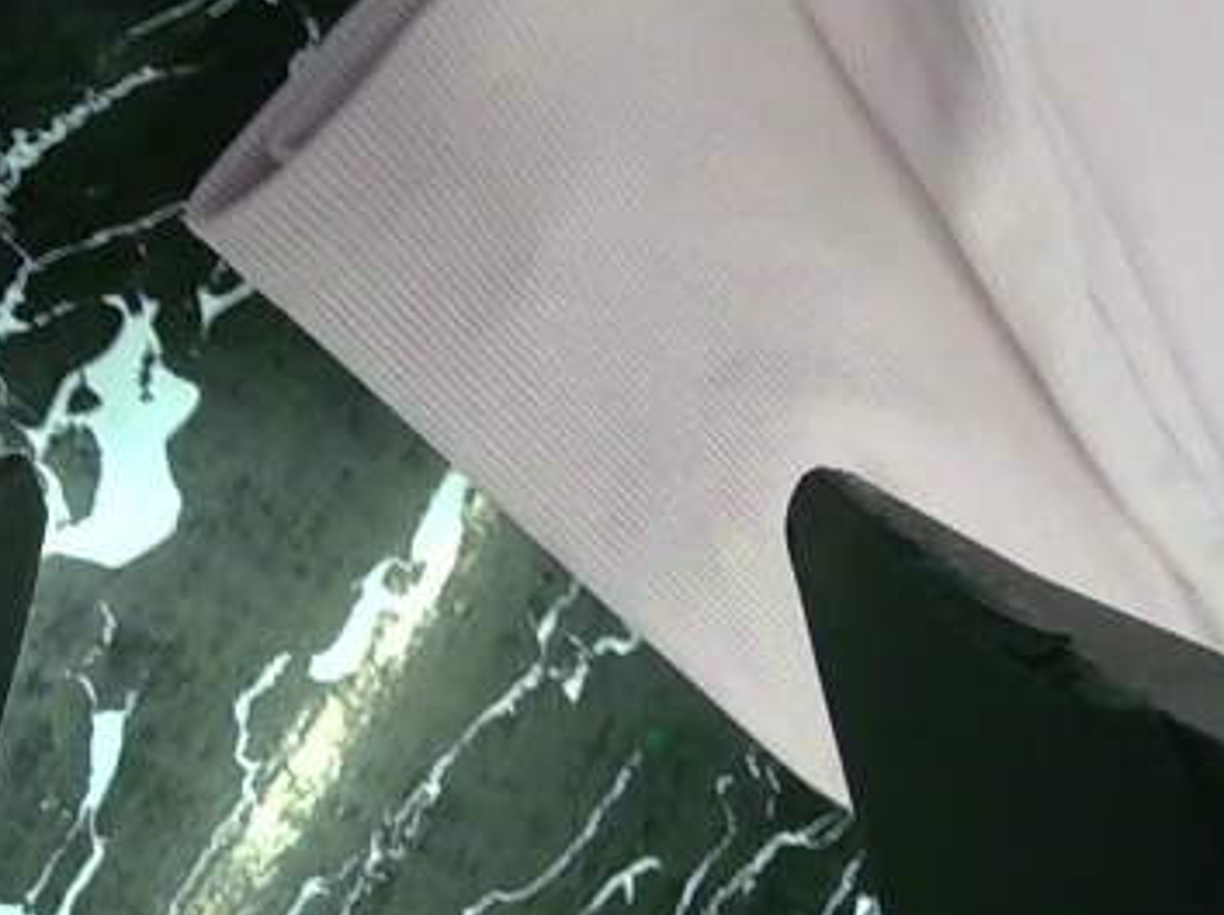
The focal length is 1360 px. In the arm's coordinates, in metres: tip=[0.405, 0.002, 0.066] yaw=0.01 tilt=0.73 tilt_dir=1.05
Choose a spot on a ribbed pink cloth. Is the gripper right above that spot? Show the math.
Ribbed pink cloth: pixel (969, 71)
Going straight down, the gripper lands at: (264, 378)
Error right in the image ≈ 0.097 m
Error up in the image ≈ 0.044 m
Image right, in the arm's axes = (cos(yaw), sin(yaw)) = (cos(0.01), sin(0.01)) = (1.000, 0.010)
Image up, in the arm's axes = (-sin(yaw), cos(yaw)) = (-0.010, 1.000)
Move = error right · image right + error up · image up = 0.097 · (1.000, 0.010) + 0.044 · (-0.010, 1.000) = (0.097, 0.045) m
New position = tip + move = (0.405, 0.002) + (0.097, 0.045) = (0.502, 0.047) m
Distance to move = √(0.097² + 0.045²) = 0.107 m
Lined up (within 0.02 m)? 0.107 ≥ 0.02, so no
